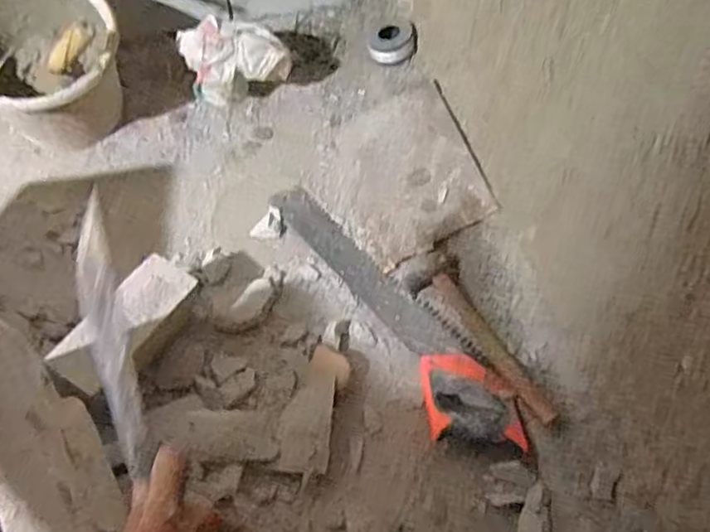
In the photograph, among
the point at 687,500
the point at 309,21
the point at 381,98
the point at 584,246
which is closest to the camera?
the point at 687,500

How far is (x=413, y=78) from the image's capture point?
115.8cm

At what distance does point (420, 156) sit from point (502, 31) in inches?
10.73

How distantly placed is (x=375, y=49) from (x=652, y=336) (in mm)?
755

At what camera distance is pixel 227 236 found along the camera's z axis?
103.4 cm

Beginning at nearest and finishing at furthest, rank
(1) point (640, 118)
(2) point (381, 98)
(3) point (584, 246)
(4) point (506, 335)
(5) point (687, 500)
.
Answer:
(1) point (640, 118) → (5) point (687, 500) → (3) point (584, 246) → (4) point (506, 335) → (2) point (381, 98)

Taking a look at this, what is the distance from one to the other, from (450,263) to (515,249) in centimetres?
9.8

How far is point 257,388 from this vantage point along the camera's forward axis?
0.877 m

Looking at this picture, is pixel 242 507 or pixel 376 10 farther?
pixel 376 10

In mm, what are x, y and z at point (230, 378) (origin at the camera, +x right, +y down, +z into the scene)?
(-169, 153, 882)

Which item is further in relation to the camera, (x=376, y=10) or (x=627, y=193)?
(x=376, y=10)

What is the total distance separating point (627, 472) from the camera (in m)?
0.736

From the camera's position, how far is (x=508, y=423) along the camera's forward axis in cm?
82.5

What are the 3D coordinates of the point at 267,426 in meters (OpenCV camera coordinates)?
(-0.112, 0.205, 0.831)

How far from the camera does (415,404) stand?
87.0cm

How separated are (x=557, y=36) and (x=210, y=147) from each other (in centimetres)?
65.6

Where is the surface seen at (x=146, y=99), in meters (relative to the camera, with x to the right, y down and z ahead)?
(-0.421, -0.337, 1.310)

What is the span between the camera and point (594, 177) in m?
0.690

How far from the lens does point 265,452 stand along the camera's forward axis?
0.806 meters

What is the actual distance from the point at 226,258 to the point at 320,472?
374mm

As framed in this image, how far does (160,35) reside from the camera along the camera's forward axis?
49.92 inches

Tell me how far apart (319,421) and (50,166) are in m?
0.698

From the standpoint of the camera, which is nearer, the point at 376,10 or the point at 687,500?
the point at 687,500
